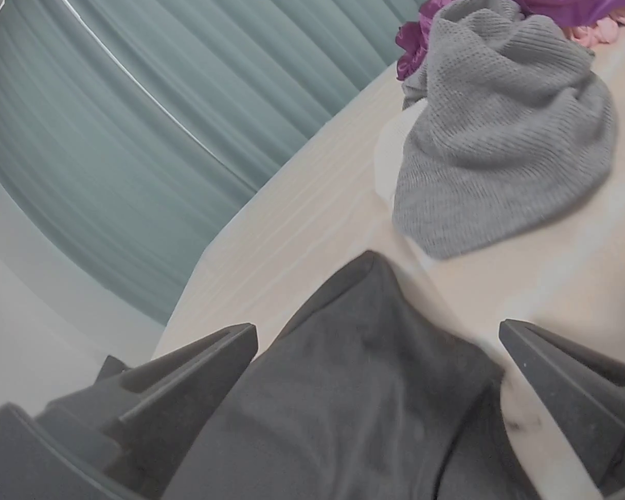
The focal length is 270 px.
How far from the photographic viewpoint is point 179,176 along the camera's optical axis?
1.470 metres

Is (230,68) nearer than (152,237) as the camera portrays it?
Yes

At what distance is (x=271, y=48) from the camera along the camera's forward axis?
1.053 metres

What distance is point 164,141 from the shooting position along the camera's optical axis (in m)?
1.347

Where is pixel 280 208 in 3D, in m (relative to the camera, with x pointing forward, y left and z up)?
(0.617, 0.075, 0.094)

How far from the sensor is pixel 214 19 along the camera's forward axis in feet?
3.199

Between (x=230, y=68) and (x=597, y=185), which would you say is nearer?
(x=597, y=185)

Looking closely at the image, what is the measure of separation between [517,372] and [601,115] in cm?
14.2

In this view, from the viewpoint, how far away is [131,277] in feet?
6.424

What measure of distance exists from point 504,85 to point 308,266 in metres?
0.265

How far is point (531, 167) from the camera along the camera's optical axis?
99 millimetres

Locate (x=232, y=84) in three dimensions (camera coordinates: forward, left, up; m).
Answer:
(1.165, 0.432, 0.790)

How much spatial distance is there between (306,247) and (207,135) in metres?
1.265

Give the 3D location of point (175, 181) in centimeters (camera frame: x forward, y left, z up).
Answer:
(149.0, 81.9, 36.5)

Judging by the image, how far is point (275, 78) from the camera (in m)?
1.141

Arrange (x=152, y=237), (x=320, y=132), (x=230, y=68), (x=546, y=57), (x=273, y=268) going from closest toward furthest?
(x=546, y=57), (x=273, y=268), (x=320, y=132), (x=230, y=68), (x=152, y=237)

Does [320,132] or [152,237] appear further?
[152,237]

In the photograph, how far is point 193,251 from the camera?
5.847ft

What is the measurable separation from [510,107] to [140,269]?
229.3 cm

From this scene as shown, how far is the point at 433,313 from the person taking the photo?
150 mm

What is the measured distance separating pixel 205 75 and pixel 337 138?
38.65 inches

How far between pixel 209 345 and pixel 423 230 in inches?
5.64

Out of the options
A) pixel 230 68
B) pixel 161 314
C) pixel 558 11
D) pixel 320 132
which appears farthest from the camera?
pixel 161 314
